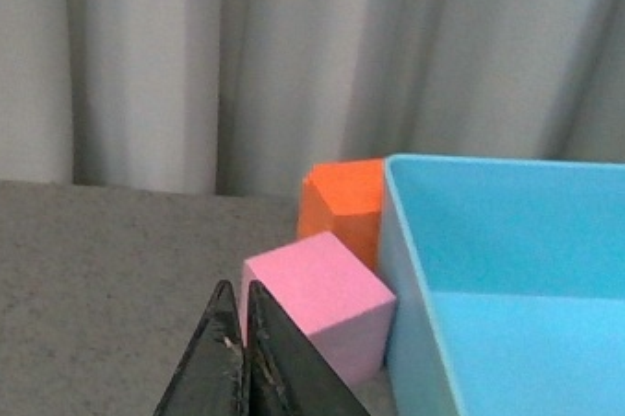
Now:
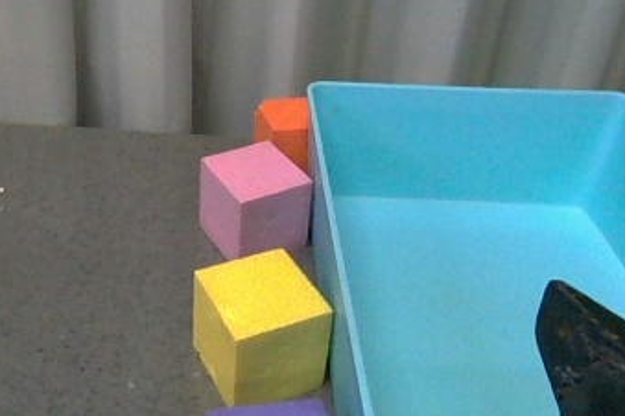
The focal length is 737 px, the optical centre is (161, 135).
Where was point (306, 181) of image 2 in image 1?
[388, 297]
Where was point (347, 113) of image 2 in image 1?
[435, 194]
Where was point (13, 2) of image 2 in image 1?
out of view
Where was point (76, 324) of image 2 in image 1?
out of view
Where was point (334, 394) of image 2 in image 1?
out of view
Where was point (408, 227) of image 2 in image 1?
[507, 338]
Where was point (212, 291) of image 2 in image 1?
out of view
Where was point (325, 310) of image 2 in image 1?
out of view
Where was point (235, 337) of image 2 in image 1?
out of view
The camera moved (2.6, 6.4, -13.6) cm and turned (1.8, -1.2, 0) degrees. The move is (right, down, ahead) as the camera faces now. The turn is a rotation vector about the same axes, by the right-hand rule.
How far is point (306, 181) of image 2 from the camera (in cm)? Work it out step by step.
Match in image 1: (388, 297)
Lens distortion: small
With the camera's turn undone = (388, 297) rotated by (-1.8, 1.2, 0) degrees = (407, 323)
Disparity in y = 323 − 181 = 142 px
Pixels from centre = 323 − 135 = 188 px
Depth = (focal length × move down − pixels from centre × move ahead) / disparity = (737 × 6.4 − 188 × (-13.6)) / 142 = (4716.8 − (-2556.8)) / 142 = 7273.6 / 142 = 51.2 cm
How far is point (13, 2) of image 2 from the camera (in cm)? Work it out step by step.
Match in image 1: out of view, so can't triangulate
Estimated depth ≈ 64.2 cm
